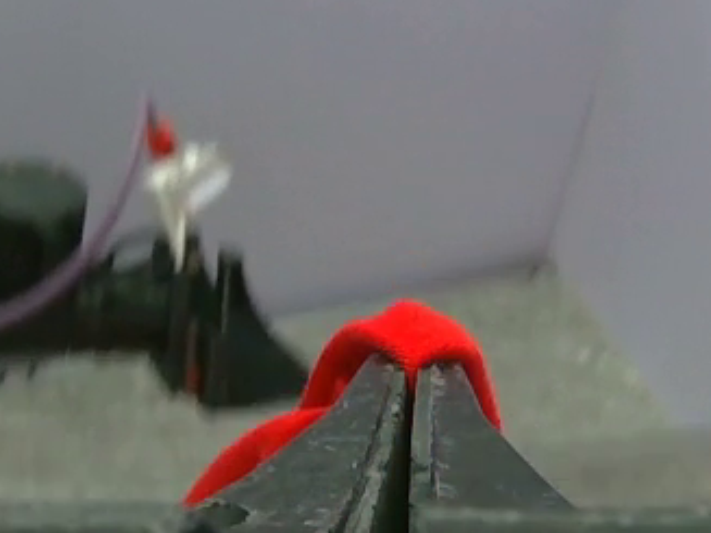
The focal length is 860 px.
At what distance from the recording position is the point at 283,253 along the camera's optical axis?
98.4cm

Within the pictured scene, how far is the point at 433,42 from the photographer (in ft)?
2.871

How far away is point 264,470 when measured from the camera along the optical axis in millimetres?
91

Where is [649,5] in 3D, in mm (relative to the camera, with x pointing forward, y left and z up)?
(855, -304, 271)

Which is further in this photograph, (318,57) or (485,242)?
(485,242)

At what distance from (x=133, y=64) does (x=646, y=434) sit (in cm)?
63.4

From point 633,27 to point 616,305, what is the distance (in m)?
0.323

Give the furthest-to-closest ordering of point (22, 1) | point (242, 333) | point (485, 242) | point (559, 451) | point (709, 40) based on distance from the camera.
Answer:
point (485, 242) > point (559, 451) > point (709, 40) > point (22, 1) > point (242, 333)

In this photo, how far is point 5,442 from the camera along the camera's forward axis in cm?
85.2

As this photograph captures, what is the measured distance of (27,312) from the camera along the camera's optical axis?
1.620 feet

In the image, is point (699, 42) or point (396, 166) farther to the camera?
point (396, 166)

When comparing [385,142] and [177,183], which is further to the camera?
[385,142]

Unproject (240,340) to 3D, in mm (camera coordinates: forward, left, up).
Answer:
(526, 68, -44)

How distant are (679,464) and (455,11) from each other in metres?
0.522

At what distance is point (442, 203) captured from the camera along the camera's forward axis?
1.019 meters

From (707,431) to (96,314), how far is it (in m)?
0.643

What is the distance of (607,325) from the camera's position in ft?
3.335

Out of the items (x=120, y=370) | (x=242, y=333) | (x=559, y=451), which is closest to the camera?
(x=242, y=333)

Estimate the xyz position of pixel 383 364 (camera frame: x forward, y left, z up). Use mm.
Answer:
(128, -4, -14)

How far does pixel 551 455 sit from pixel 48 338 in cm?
53.8

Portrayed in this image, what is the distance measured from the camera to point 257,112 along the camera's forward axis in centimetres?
86.0

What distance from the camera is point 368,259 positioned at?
1.034 meters

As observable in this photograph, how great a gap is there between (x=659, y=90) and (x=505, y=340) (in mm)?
332
